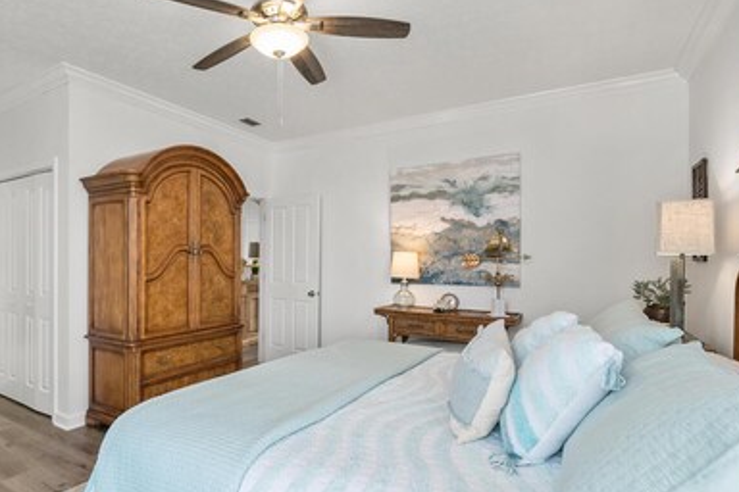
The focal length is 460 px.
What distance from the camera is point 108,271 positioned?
3122 millimetres

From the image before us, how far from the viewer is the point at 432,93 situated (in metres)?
3.90

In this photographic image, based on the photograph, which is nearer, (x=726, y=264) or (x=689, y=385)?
(x=689, y=385)

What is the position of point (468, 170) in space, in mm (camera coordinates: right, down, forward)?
(834, -666, 4341)

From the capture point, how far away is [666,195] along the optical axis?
3.77 metres

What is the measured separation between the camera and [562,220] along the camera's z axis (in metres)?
4.03

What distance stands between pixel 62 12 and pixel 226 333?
8.32 feet

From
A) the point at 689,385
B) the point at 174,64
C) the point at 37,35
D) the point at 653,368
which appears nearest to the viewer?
the point at 689,385

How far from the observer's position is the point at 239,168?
489 centimetres

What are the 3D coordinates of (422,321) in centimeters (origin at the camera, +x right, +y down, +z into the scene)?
(41, 66, 406)

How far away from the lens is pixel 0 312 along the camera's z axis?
360 centimetres

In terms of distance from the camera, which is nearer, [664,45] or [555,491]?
[555,491]

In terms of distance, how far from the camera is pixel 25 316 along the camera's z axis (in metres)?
3.42

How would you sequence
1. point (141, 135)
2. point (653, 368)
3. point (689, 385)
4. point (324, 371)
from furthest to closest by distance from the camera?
point (141, 135) > point (324, 371) > point (653, 368) > point (689, 385)

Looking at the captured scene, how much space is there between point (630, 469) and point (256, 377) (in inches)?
56.3

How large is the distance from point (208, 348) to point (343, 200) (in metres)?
2.09

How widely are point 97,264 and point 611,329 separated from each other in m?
3.22

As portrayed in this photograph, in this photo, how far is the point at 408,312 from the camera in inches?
161

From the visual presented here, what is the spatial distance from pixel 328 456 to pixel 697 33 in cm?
324

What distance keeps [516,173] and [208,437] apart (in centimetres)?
350

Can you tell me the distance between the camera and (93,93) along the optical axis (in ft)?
10.8

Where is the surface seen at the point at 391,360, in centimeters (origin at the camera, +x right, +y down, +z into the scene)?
(9, 61, 247)
